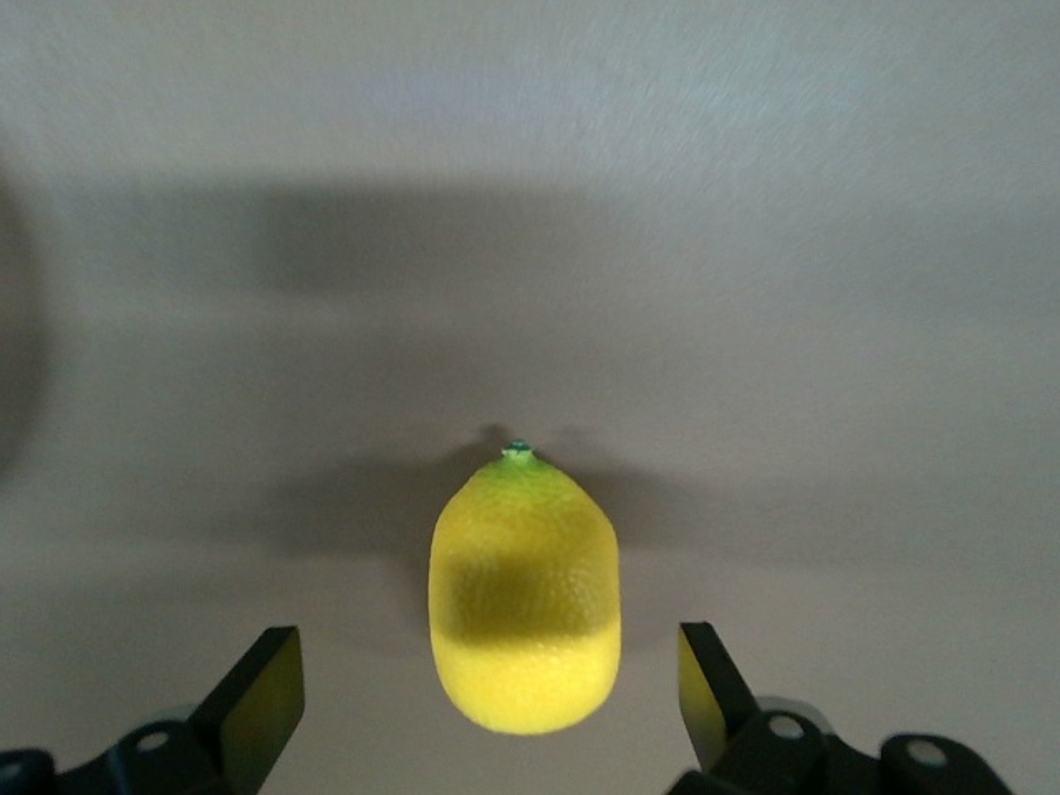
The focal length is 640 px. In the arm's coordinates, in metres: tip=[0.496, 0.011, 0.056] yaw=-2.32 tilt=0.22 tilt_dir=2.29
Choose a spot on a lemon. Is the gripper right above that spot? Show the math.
Lemon: pixel (524, 550)
Going straight down, the gripper lands at: (493, 617)
Gap right in the image: about 0.008 m
Gap up in the image: about 0.016 m
Image right, in the arm's axes = (cos(yaw), sin(yaw)) = (cos(-2.32), sin(-2.32)) = (-0.681, -0.732)
Image up, in the arm's axes = (-sin(yaw), cos(yaw)) = (0.732, -0.681)
Move = gap right * image right + gap up * image up = 0.008 * (-0.681, -0.732) + 0.016 * (0.732, -0.681) = (0.006, -0.017) m
New position = tip + move = (0.496, 0.011) + (0.006, -0.017) = (0.502, -0.006) m
Length of the move = sqrt(0.006^2 + (-0.017)^2) = 0.018 m
Lined up (within 0.02 m)? 0.018 < 0.02, so yes
